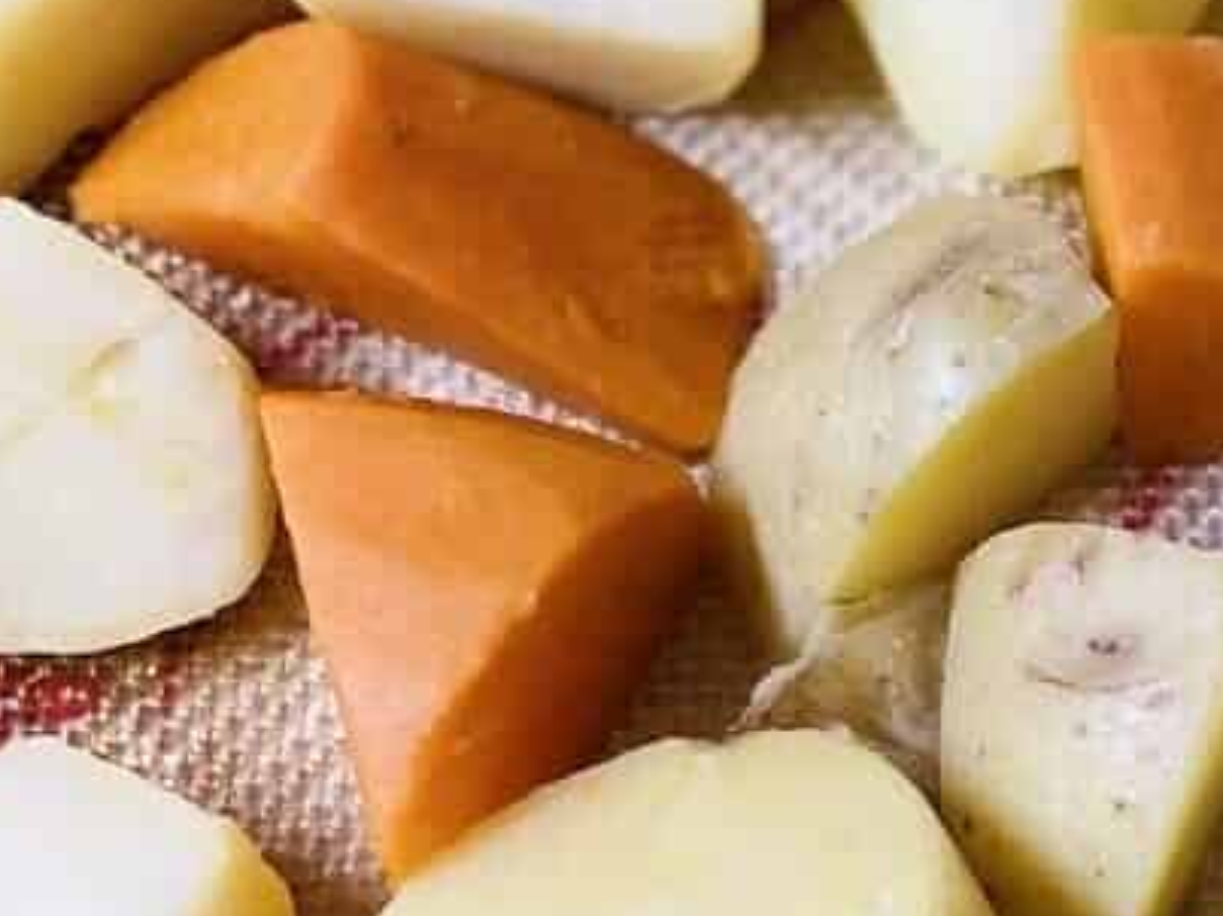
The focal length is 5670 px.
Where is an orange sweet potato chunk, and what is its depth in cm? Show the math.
Position in the image: (453, 222)
Edges: (132, 119), (751, 323)
Size in the image = sqrt((751 - 132)^2 + (323 - 119)^2) = 652 px
Real size ≈ 4.9 cm
Distance = focal length * real size / size in the image = 5670 * 4.9 / 652 = 42.6 cm
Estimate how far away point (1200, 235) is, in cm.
41.4
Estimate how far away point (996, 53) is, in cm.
43.1
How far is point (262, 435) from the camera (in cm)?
41.4
